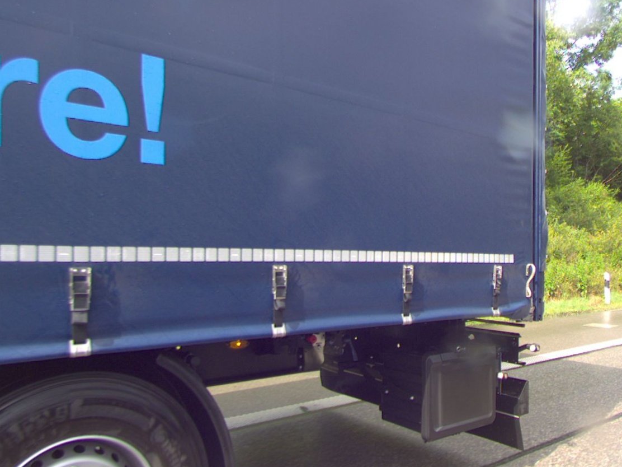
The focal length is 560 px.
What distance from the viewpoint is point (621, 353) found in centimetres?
802

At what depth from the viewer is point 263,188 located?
7.90ft

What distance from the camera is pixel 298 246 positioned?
2419mm

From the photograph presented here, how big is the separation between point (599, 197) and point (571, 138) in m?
6.00

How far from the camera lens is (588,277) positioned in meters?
20.1

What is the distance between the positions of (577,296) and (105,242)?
20492 mm

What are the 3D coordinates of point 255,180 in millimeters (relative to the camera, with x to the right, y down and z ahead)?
(-229, -216, 2388)

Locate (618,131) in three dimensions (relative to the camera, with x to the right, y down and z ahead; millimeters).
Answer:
(18259, -5816, 31722)

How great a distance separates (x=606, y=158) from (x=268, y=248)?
122 feet

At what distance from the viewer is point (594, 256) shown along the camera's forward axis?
22.7 meters

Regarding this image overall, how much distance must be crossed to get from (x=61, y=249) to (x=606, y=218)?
30.7 m

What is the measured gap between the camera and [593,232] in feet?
80.0

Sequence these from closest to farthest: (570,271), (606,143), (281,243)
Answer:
(281,243)
(570,271)
(606,143)

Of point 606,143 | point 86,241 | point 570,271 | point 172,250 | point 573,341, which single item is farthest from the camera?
point 606,143

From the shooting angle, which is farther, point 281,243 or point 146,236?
point 281,243

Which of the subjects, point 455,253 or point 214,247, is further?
point 455,253

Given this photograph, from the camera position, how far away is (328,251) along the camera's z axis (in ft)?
8.21

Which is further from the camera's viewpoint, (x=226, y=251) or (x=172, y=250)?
(x=226, y=251)

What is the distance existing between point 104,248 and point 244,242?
533 millimetres

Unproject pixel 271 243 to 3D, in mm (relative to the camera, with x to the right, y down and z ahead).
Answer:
(-162, 42, 2342)

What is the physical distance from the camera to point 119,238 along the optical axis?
6.53 feet

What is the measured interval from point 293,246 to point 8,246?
1054mm

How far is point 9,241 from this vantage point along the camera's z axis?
1765 millimetres
